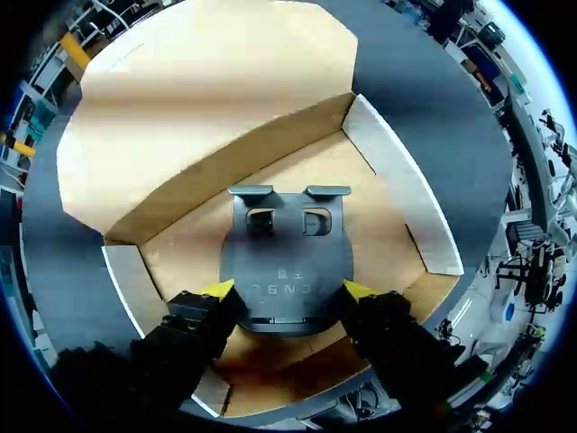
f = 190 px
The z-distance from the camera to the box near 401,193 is 11.2cm.
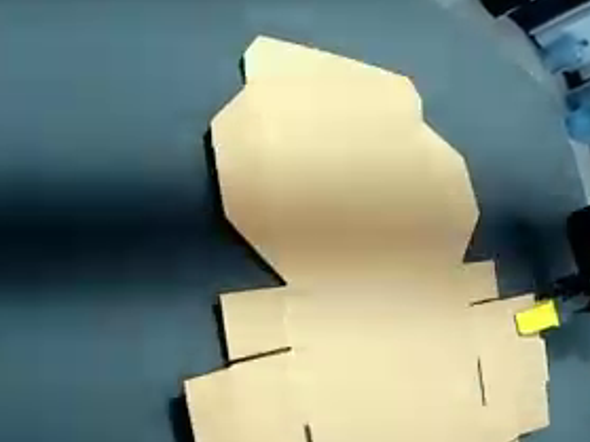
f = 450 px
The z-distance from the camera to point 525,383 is 39.6cm.
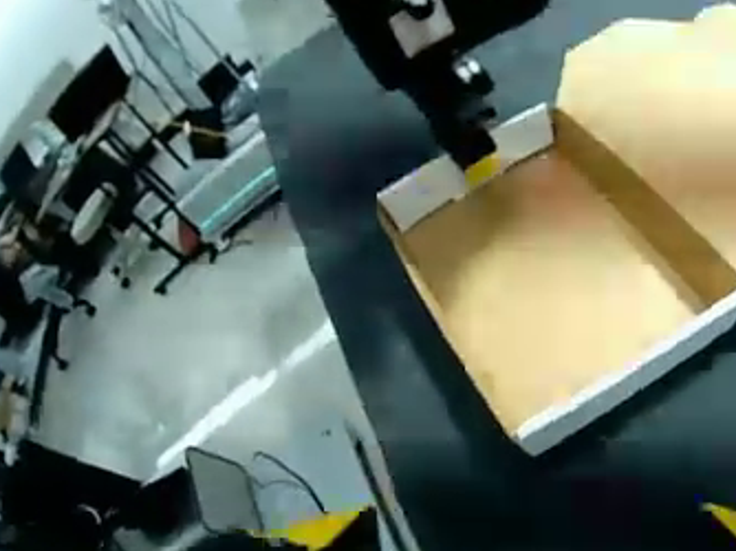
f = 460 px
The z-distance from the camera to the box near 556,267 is 27.3cm.
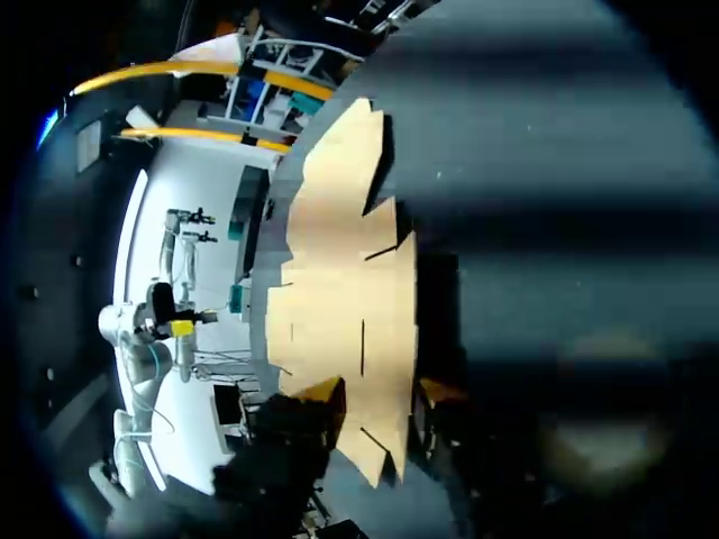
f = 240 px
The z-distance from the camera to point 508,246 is 9.8cm.
